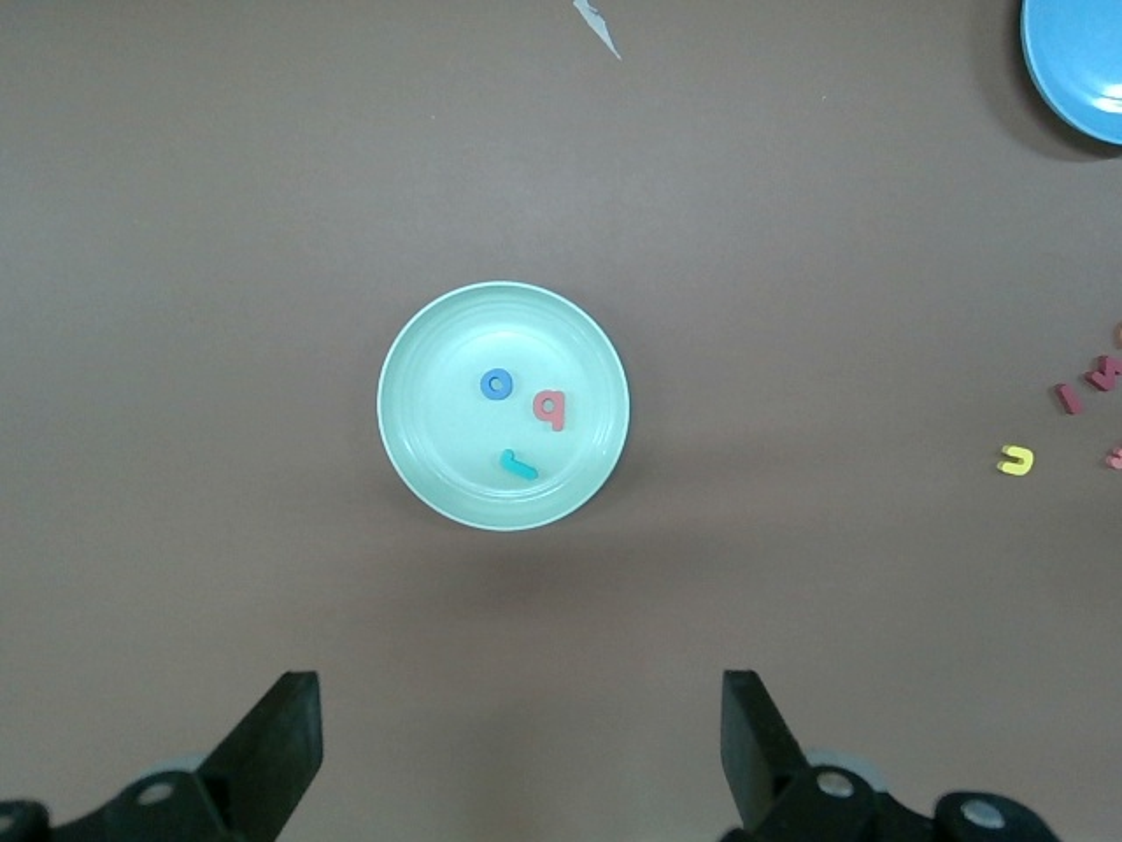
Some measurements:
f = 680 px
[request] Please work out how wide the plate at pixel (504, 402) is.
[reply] Somewhere near 19.6cm.
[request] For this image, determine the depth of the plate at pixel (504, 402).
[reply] Looks like 55.1cm.
